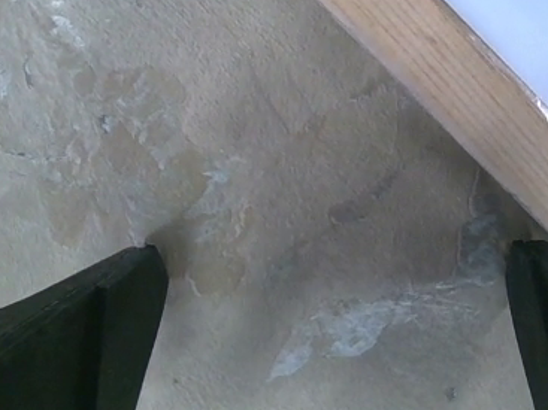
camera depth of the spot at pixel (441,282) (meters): 0.151
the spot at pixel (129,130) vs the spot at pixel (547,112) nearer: spot at pixel (547,112)
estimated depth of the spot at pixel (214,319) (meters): 0.162
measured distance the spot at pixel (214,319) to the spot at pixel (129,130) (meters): 0.050
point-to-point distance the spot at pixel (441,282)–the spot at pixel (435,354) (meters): 0.020
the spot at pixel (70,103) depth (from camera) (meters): 0.146
